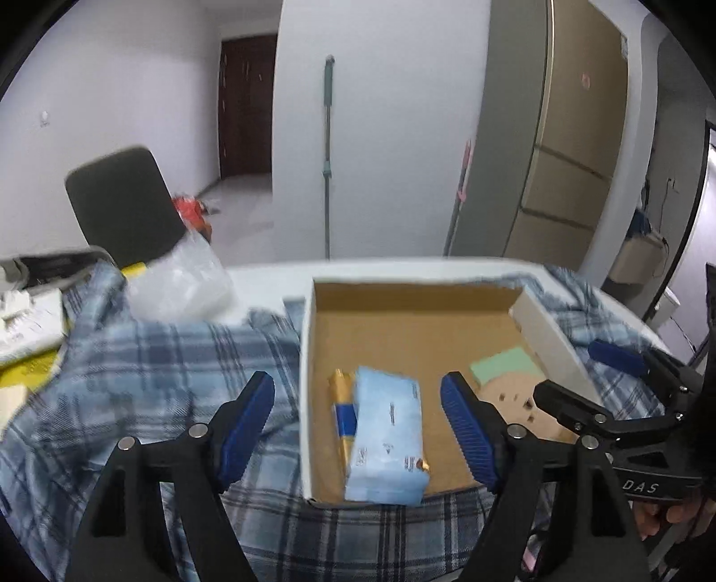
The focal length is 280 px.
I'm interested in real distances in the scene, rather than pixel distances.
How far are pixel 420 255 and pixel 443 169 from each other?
489 mm

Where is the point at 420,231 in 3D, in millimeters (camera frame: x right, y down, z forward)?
(329, -368, 1375)

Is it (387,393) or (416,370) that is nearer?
(387,393)

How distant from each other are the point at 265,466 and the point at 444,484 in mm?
120

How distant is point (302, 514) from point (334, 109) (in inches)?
49.92

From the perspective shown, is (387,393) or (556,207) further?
(556,207)

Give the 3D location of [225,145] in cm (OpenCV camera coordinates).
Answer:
(-181.8, -216.0, 302.8)

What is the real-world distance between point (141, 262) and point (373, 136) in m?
1.038

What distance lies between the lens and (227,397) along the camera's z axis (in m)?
0.163

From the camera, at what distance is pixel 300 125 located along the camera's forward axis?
0.989 m

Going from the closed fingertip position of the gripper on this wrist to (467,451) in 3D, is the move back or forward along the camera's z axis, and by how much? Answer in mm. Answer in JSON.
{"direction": "back", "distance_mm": 51}

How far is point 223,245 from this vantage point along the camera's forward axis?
6.221ft

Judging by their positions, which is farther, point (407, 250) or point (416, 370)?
point (407, 250)

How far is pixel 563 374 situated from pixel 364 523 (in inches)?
8.68

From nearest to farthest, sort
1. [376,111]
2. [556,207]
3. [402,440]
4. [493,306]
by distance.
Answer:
[402,440] → [493,306] → [556,207] → [376,111]

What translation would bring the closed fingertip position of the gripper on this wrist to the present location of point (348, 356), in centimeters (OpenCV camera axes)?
(-0.7, 1.1, 9.9)

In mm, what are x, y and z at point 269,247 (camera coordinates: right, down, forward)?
(-640, -397, 1905)

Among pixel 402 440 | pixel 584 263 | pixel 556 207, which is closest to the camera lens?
pixel 402 440

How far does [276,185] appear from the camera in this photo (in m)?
1.146

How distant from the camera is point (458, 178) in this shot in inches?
47.54

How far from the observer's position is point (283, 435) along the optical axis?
0.172 metres

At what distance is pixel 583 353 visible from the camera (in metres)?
0.255

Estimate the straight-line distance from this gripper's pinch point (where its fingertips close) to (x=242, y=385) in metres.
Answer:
0.095

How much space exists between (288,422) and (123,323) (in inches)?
6.13

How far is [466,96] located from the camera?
940mm

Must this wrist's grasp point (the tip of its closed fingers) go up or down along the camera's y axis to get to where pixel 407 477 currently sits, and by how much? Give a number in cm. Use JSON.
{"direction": "down", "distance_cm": 4.9}

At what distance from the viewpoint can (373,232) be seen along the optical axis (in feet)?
4.437
